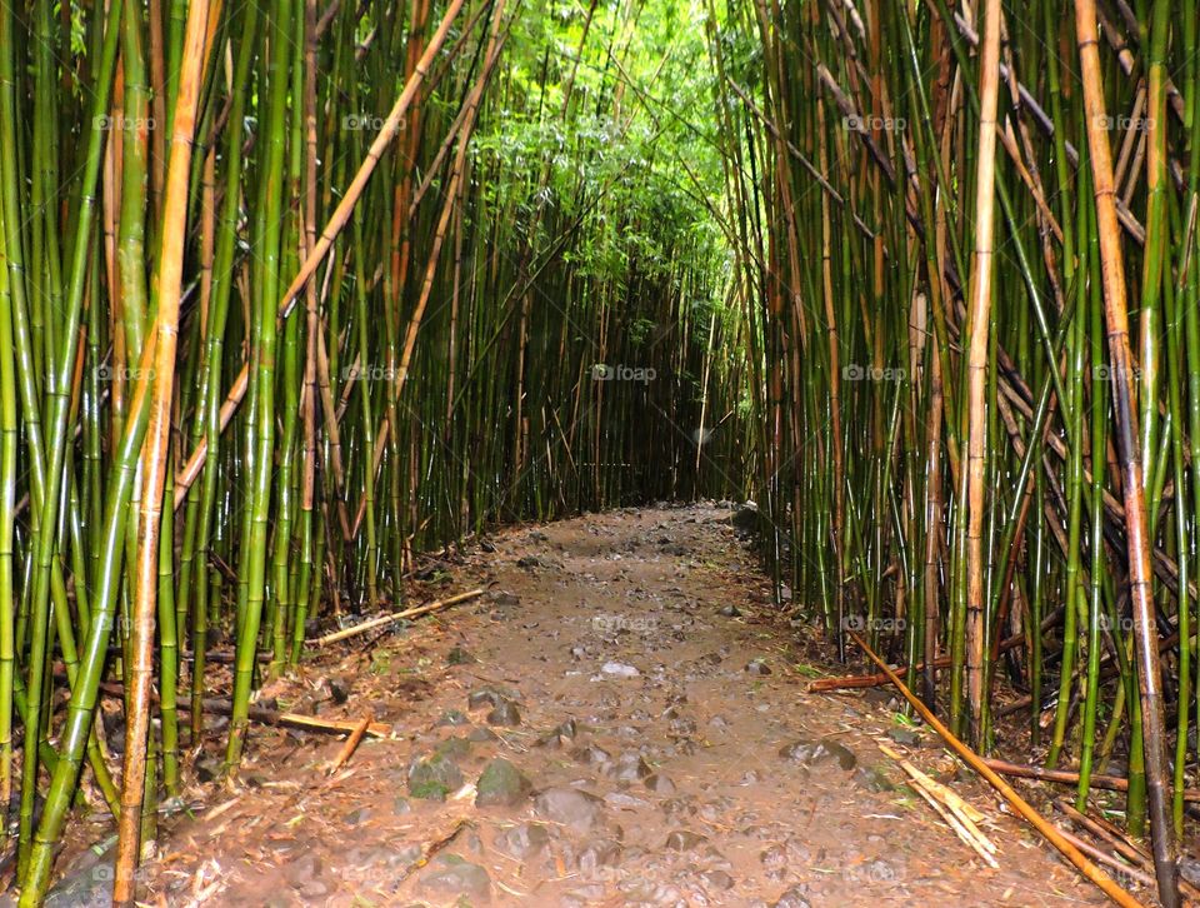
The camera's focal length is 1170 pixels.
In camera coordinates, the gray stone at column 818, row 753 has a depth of 161.8 inches.
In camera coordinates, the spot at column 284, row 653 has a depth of 170.4 inches.
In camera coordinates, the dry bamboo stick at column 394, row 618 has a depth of 201.4 inches.
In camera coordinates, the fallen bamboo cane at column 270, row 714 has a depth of 159.9 inches.
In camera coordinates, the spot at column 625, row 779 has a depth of 153.8 inches.
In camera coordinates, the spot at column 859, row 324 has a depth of 200.9 inches.
